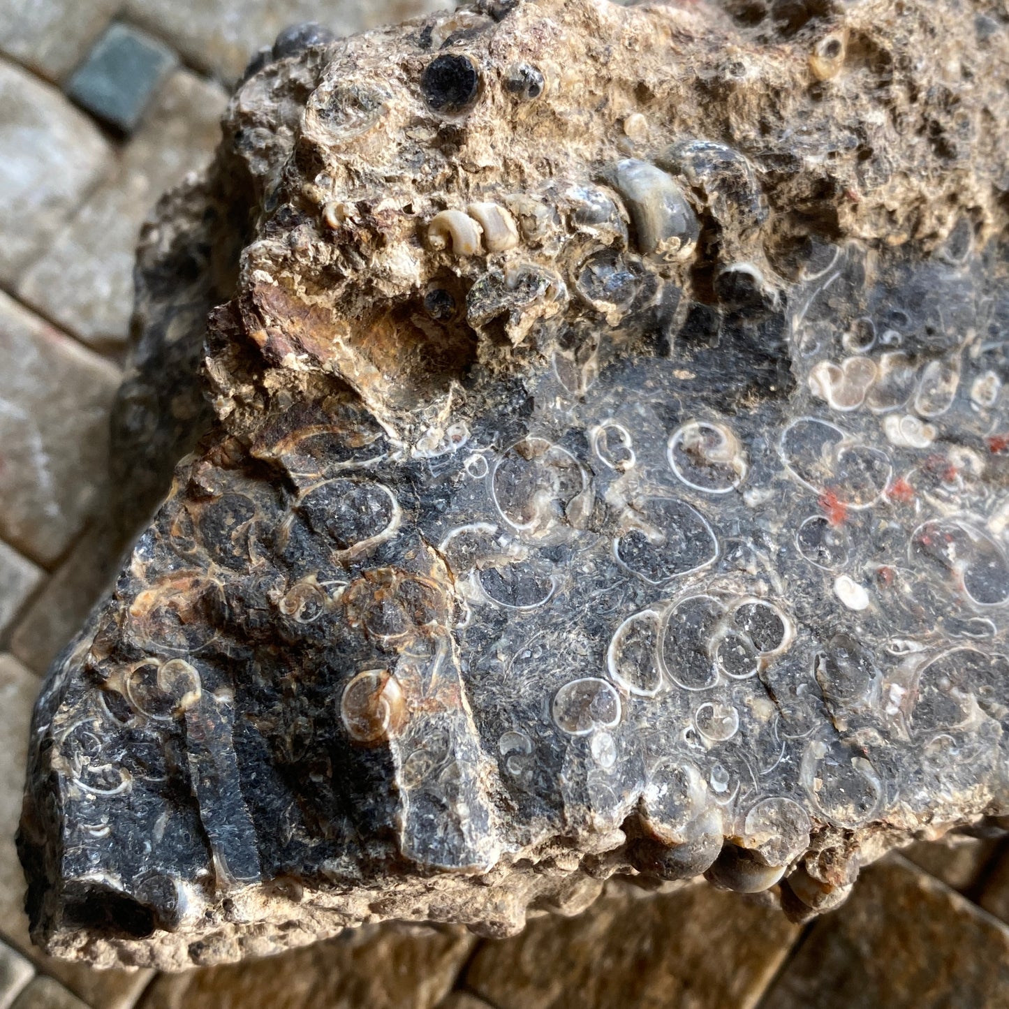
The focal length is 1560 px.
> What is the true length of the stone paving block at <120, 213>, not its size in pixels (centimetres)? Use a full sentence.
The true length of the stone paving block at <120, 213>, not its pixel size, is 4.6 centimeters.
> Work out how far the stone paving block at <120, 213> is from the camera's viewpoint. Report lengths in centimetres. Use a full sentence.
The stone paving block at <120, 213> appears at a camera distance of 25.5 centimeters.
